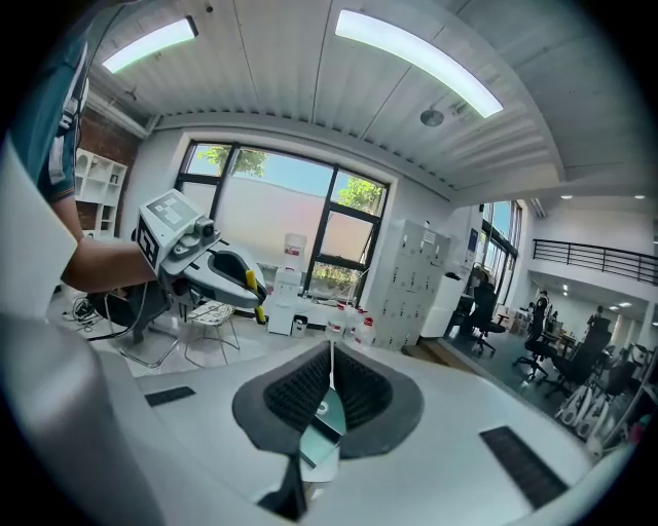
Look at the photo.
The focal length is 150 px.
How much distance separates the camera from pixel (223, 230)? No need to be exact. Tell me briefly. Roughly 300 centimeters from the viewpoint.
How far is pixel (430, 238) from where the picture was taken? No need to be exact. Tell me briefly. Roughly 263 centimeters.
pixel (466, 317) further than 170 centimeters from cam yes
What's the z-distance of pixel (282, 128) from the camera? No need to be exact. Tell me briefly. Somewhere near 237 centimeters.
